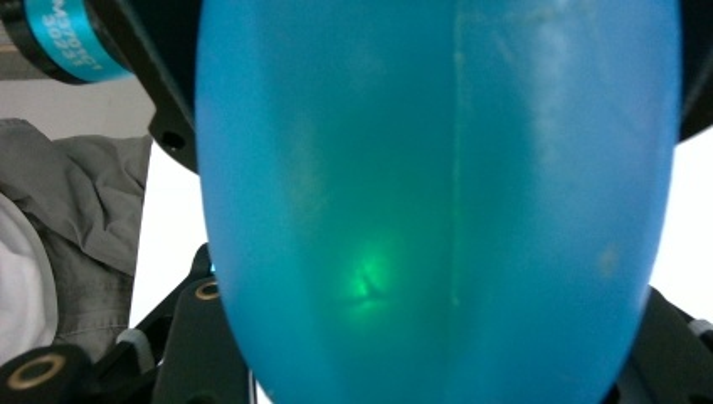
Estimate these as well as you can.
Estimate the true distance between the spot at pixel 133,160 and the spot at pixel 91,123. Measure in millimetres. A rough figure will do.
~966 millimeters

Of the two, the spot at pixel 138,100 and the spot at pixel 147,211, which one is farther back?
the spot at pixel 138,100

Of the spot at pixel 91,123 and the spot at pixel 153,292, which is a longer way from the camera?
the spot at pixel 91,123

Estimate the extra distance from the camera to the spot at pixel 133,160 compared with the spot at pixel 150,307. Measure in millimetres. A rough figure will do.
~85 millimeters

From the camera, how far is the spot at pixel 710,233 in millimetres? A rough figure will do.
~288 millimeters

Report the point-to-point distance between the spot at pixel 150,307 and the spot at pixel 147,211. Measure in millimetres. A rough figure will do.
~80 millimeters

